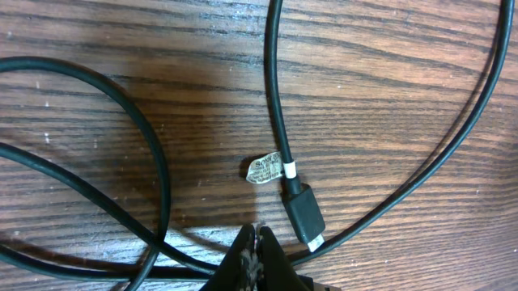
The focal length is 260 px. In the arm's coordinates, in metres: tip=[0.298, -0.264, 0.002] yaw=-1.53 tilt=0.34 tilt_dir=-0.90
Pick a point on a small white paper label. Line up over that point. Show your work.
Small white paper label: pixel (265, 169)
Spot straight below the gripper: (250, 224)
Gap right in the picture ≈ 0.004 m
Gap up in the picture ≈ 0.025 m
Picture right, in the arm's axes = (cos(yaw), sin(yaw)) = (cos(-1.53), sin(-1.53)) = (0.041, -0.999)
Picture up, in the arm's axes = (-sin(yaw), cos(yaw)) = (0.999, 0.041)
Move = gap right × picture right + gap up × picture up = 0.004 × (0.041, -0.999) + 0.025 × (0.999, 0.041) = (0.025, -0.003) m
New position = tip + move = (0.298, -0.264) + (0.025, -0.003) = (0.323, -0.267) m
Length of the move = √(0.025² + (-0.003)²) = 0.025 m
Lined up before moving (within 0.02 m)? 0.025 ≥ 0.02, so no
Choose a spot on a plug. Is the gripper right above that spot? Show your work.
Plug: pixel (299, 201)
Spot straight below the gripper: (250, 224)
Gap right in the picture ≈ 0.017 m
Gap up in the picture ≈ 0.011 m
Picture right, in the arm's axes = (cos(yaw), sin(yaw)) = (cos(-1.53), sin(-1.53)) = (0.041, -0.999)
Picture up, in the arm's axes = (-sin(yaw), cos(yaw)) = (0.999, 0.041)
Move = gap right × picture right + gap up × picture up = 0.017 × (0.041, -0.999) + 0.011 × (0.999, 0.041) = (0.012, -0.017) m
New position = tip + move = (0.298, -0.264) + (0.012, -0.017) = (0.310, -0.281) m
Length of the move = √(0.012² + (-0.017)²) = 0.021 m
Lined up (within 0.02 m)? 0.021 ≥ 0.02, so no
